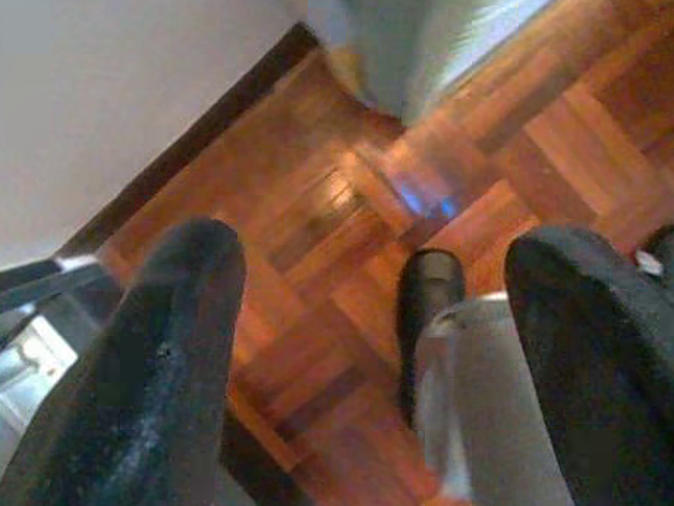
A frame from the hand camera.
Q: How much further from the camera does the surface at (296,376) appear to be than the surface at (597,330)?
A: Approx. 61.0 centimeters.
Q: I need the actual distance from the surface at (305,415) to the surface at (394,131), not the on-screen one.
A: Approx. 33.3 centimeters.
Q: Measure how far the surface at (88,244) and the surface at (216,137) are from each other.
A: Approx. 16.8 centimeters.
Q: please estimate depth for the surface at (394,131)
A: Approx. 63.4 centimeters.
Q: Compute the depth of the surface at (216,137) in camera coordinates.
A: Approx. 62.1 centimeters.
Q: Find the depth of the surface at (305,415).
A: Approx. 68.8 centimeters.
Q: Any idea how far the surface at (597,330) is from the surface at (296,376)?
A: Approx. 62.8 centimeters.
